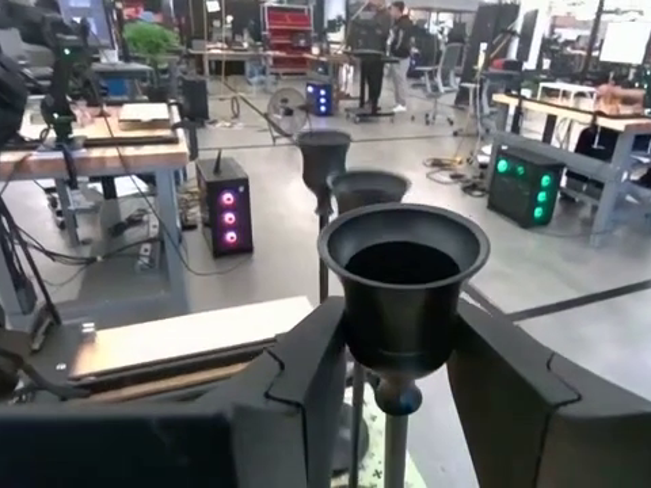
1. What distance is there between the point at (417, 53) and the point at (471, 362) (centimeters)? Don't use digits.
six hundred thirty-four centimetres
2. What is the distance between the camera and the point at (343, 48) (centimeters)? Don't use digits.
five hundred seventy-five centimetres
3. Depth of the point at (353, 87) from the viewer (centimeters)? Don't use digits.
six hundred eighteen centimetres
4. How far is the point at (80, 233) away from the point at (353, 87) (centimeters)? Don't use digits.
four hundred fifty-one centimetres
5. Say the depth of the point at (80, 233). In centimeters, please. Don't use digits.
two hundred sixty-six centimetres
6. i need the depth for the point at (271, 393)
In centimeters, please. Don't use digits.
six centimetres
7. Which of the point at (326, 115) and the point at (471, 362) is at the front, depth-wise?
the point at (471, 362)
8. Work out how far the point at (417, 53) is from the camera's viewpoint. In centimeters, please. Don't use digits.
five hundred seventy-six centimetres
